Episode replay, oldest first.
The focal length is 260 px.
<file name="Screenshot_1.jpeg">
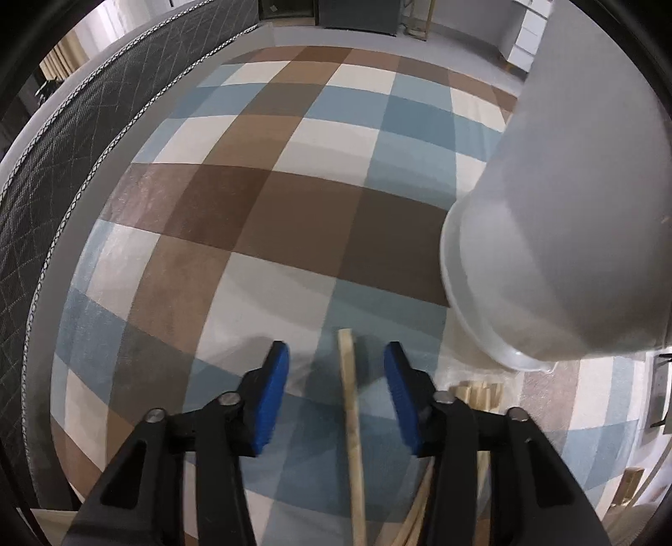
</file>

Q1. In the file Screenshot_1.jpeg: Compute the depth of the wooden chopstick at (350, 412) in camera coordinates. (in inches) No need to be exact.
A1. I'd estimate 4in.

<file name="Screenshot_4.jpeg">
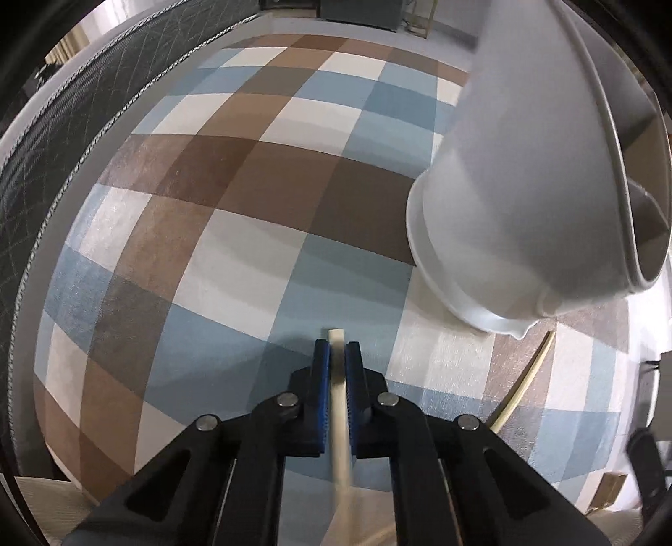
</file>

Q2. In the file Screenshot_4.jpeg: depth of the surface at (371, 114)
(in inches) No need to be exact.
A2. It's 7in away.

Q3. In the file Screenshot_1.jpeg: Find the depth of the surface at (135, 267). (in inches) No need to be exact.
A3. Looks like 5in.

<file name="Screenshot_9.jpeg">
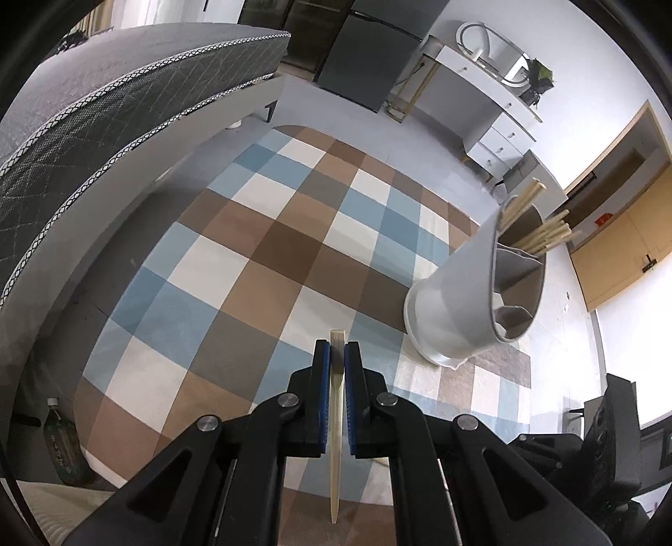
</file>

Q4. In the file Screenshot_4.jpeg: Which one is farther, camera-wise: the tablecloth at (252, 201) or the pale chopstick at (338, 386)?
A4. The tablecloth sits farther back.

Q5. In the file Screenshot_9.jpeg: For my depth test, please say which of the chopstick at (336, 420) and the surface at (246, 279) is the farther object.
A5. My answer is the surface at (246, 279).

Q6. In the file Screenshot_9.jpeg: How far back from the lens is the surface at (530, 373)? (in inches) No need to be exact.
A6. Depth: 13in.

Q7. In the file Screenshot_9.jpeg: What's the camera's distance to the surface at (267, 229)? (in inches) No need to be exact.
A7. 11in or so.

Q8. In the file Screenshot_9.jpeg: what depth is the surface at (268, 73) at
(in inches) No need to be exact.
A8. The camera is 28in from the surface at (268, 73).

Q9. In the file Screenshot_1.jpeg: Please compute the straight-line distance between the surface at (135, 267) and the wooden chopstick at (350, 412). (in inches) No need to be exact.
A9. It comes to 6in.

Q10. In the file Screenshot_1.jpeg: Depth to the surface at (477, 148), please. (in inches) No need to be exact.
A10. Looks like 7in.

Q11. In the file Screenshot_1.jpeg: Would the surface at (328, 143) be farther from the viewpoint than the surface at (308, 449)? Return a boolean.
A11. true

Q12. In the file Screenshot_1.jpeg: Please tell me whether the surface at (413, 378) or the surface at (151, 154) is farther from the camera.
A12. The surface at (151, 154) is deeper.

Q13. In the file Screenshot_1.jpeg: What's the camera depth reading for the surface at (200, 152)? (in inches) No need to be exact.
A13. That's 7in.

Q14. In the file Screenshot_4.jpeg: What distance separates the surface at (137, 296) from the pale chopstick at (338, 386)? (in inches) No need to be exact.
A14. Just about 5in.

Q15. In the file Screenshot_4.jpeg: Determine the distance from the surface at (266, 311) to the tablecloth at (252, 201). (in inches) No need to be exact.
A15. It's about 3in.

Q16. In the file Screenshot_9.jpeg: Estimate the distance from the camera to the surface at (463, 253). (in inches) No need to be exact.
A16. Roughly 8in.

